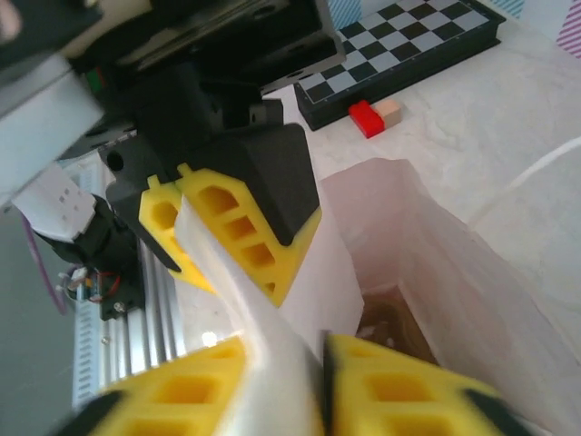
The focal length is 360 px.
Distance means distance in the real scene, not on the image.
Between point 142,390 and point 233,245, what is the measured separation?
5.5 cm

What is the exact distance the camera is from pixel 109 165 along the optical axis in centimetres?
11.5

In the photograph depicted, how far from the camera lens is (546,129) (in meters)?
0.497

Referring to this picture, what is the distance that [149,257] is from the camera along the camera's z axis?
569 millimetres

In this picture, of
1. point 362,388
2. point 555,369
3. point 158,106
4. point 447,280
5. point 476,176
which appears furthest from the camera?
point 476,176

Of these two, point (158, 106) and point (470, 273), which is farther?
point (470, 273)

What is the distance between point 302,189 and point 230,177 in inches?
1.29

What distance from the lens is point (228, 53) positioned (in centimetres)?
10.5

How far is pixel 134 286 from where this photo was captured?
1.762ft

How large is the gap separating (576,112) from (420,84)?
0.224 m

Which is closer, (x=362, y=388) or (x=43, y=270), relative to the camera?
(x=362, y=388)

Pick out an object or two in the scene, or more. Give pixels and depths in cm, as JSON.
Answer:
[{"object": "red block", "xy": [366, 119], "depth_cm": 57.3}]

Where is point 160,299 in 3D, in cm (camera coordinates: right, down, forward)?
(-18.6, 11.8, 52.5)

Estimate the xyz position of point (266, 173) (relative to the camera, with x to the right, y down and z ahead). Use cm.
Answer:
(-0.6, -1.3, 10.1)

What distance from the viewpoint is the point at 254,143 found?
9.8cm

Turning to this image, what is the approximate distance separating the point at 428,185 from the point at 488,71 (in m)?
0.247

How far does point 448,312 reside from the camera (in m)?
0.294

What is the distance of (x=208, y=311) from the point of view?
49.5 centimetres
